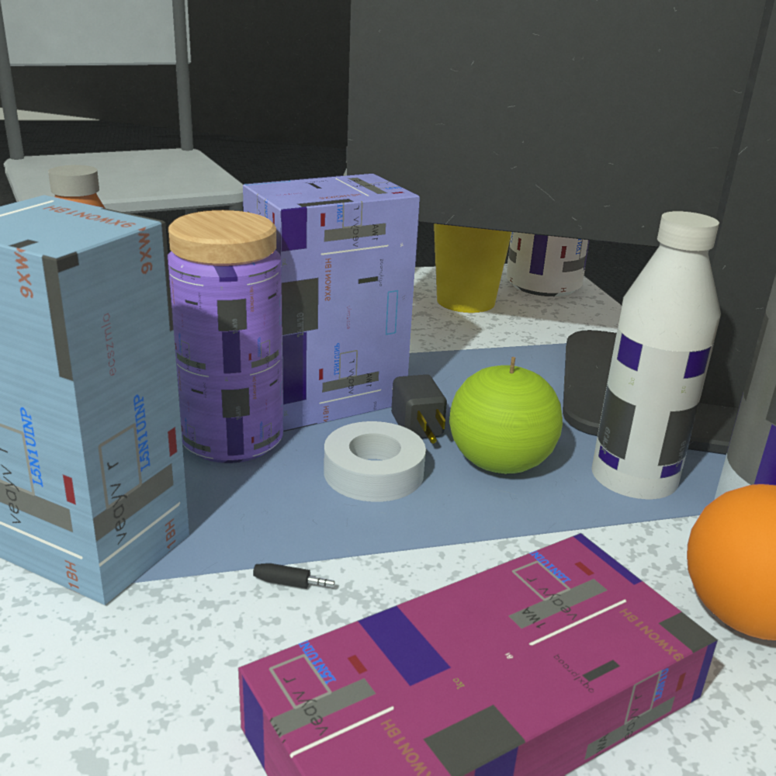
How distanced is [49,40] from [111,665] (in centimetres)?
176.8

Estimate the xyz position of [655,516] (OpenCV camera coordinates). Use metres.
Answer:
(0.158, 0.076, 0.498)

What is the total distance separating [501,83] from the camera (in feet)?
1.850

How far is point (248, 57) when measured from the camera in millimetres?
4227

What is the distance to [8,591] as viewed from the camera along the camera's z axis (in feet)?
1.368

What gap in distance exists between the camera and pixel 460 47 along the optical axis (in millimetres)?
559

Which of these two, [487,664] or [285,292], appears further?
[285,292]

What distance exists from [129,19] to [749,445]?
5.895ft

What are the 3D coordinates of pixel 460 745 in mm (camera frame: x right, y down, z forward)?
(26, 129, 306)

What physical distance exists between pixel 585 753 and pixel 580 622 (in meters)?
0.053

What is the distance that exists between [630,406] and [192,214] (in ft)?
0.922

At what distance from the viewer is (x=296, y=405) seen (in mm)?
559

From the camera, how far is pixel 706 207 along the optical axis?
572 millimetres

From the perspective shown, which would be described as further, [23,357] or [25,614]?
[25,614]

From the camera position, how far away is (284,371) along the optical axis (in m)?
0.543

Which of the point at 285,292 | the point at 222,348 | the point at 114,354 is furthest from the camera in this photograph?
the point at 285,292

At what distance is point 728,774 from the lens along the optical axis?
343 mm
